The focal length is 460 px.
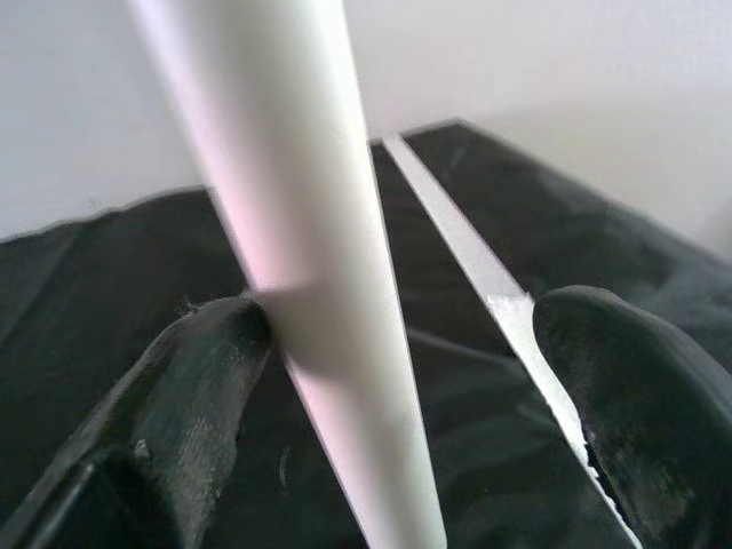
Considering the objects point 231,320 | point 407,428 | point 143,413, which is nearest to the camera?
point 143,413

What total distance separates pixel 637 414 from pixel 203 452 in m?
0.064

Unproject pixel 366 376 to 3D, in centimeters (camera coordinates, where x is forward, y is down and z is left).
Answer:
(9.8, 2.3, 0.0)

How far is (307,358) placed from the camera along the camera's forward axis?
0.096 meters

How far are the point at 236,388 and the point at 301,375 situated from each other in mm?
24

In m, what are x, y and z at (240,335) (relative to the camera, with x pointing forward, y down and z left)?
(0.081, 0.012, 0.022)

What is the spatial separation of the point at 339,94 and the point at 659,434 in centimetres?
6.9

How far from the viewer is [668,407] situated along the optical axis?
0.065 metres

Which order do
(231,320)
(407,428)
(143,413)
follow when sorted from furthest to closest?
(407,428) > (231,320) > (143,413)

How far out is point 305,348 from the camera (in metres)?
0.094

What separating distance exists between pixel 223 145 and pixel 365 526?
0.360 ft

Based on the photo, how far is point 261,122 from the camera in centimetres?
6.6

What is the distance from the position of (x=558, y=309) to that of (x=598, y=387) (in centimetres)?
1.8

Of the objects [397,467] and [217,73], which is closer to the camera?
[217,73]

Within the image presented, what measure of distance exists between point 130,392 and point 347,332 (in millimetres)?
41

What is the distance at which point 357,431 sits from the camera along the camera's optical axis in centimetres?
10.6

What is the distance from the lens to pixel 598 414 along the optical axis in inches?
3.07

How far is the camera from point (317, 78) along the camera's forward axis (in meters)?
0.068

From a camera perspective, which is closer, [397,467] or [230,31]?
[230,31]

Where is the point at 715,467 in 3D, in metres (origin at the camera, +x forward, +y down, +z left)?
(0.058, 0.025, -0.044)

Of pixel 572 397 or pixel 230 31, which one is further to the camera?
pixel 572 397

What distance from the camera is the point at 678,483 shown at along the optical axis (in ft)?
0.203

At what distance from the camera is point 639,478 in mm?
68
